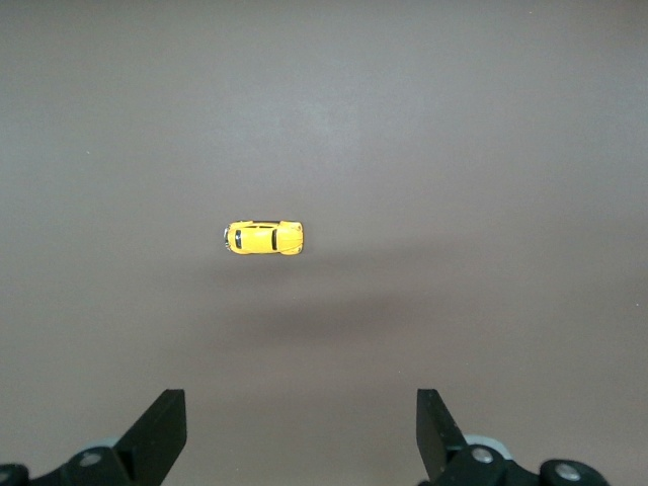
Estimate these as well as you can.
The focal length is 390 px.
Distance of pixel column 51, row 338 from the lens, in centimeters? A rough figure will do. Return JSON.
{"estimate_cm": 59}

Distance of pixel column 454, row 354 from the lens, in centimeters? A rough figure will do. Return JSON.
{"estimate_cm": 61}

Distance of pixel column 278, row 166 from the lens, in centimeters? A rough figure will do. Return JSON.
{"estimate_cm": 55}

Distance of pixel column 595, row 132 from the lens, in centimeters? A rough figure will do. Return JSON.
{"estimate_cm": 55}

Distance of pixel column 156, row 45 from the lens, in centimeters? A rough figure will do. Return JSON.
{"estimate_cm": 52}

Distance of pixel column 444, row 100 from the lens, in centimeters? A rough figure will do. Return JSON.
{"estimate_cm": 54}

